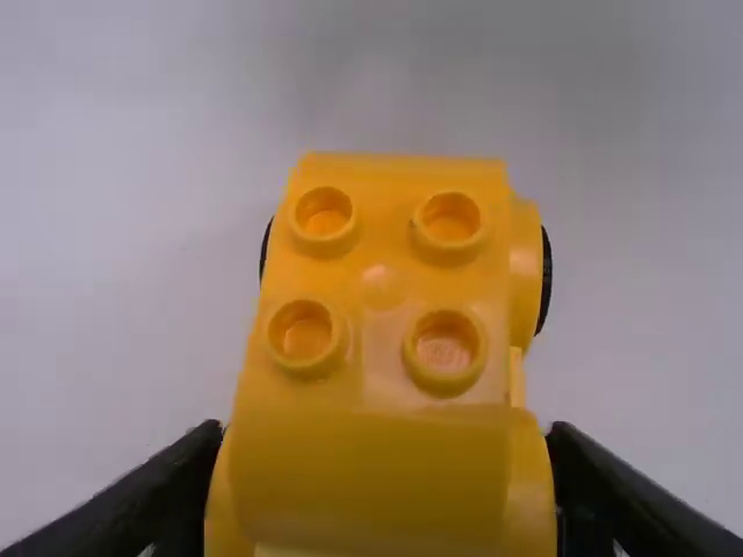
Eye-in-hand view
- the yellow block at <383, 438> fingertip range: 4 centimeters
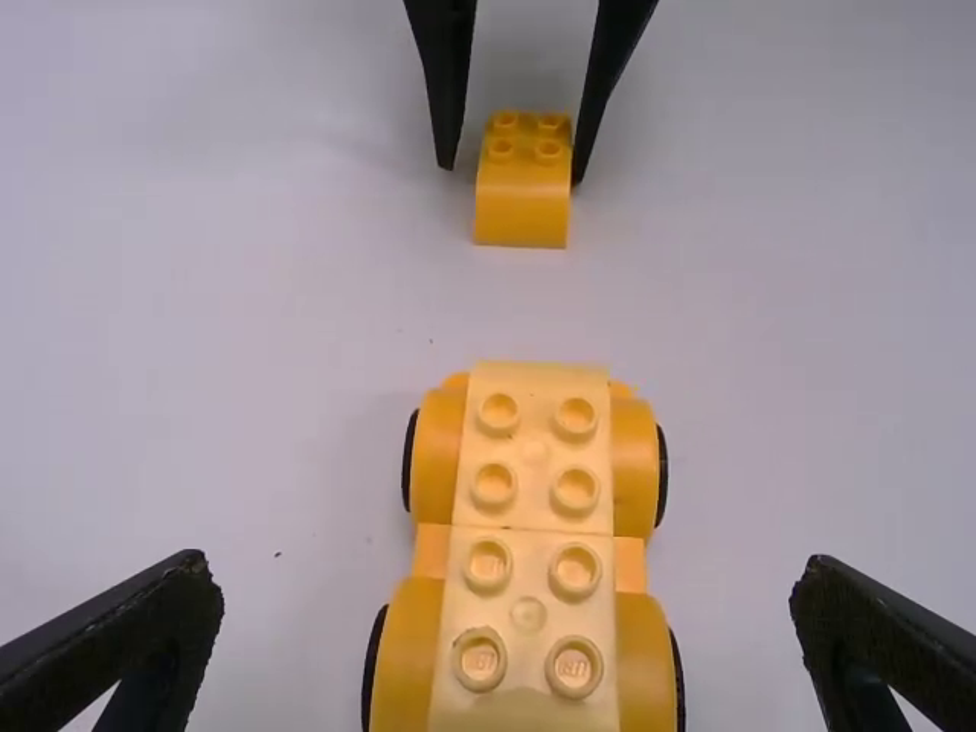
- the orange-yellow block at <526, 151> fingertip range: 16 centimeters
